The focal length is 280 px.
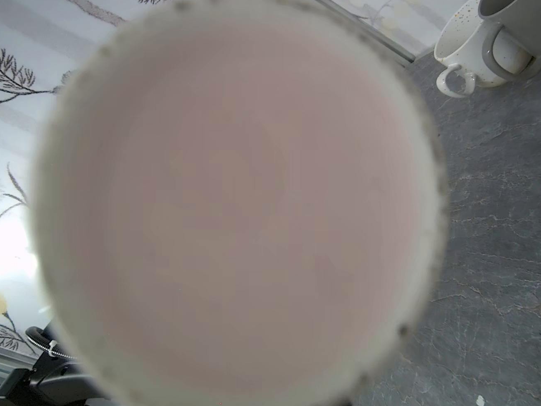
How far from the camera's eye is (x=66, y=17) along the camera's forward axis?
0.602m

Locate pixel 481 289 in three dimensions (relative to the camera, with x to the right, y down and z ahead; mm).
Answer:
(230, 87, 303)

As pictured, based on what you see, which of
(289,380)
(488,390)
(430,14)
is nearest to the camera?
(289,380)

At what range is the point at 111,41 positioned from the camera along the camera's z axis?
1.931 feet

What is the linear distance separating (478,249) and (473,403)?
0.146 m

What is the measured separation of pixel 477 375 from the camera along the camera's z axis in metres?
0.279

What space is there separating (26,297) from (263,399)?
34.48 inches

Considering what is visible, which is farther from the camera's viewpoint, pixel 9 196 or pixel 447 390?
pixel 9 196

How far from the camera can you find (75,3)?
598 mm

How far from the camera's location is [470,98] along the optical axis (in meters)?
0.421

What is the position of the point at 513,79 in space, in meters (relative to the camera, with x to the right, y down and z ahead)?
(0.322, -0.153, 0.345)

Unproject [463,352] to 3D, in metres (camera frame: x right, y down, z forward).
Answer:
(0.204, 0.145, 0.299)

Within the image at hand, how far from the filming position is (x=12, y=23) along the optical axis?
59.0 cm

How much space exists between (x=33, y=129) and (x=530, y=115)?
0.905 meters

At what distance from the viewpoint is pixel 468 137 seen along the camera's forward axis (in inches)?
15.64

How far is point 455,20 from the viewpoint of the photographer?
377mm

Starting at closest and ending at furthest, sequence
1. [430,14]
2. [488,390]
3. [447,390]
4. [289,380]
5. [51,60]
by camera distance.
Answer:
1. [289,380]
2. [488,390]
3. [447,390]
4. [430,14]
5. [51,60]

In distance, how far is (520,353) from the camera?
25.1 cm

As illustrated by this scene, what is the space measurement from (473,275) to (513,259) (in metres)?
0.045

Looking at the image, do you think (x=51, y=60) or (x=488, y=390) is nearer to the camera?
(x=488, y=390)

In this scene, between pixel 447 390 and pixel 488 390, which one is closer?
pixel 488 390

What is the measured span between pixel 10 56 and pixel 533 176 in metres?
0.942

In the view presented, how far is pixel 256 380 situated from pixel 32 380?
374 mm
